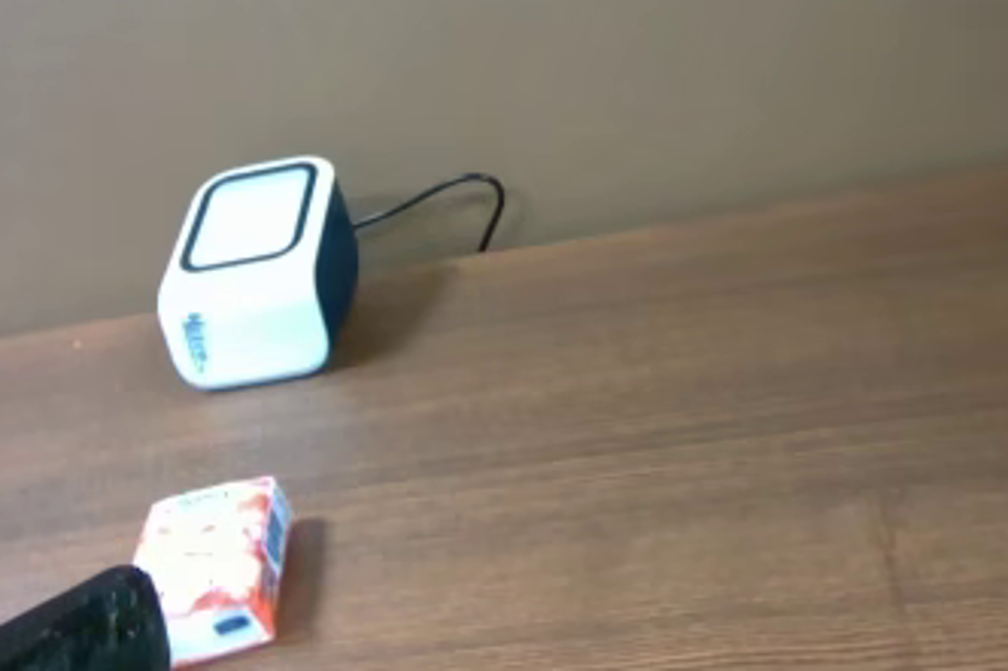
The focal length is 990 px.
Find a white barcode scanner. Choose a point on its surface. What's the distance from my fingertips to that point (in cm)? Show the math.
Where the fingertips would meet: pixel (638, 616), depth ≈ 9.5 cm
White barcode scanner: pixel (262, 274), depth ≈ 52.5 cm
Ahead = object depth − fingertip depth = 52.5 − 9.5 = 43.0 cm
Right of the fingertips ≈ -20.1 cm
Down from the fingertips ≈ -2.4 cm
Distance = √(ahead² + right² + down²) = √(43.0² + (-20.1)² + (-2.4)²) = 47.5 cm
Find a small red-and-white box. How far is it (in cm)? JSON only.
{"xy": [214, 529], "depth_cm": 37.9}
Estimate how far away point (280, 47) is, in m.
0.60
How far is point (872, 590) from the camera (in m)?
0.33
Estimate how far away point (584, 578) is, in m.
0.36
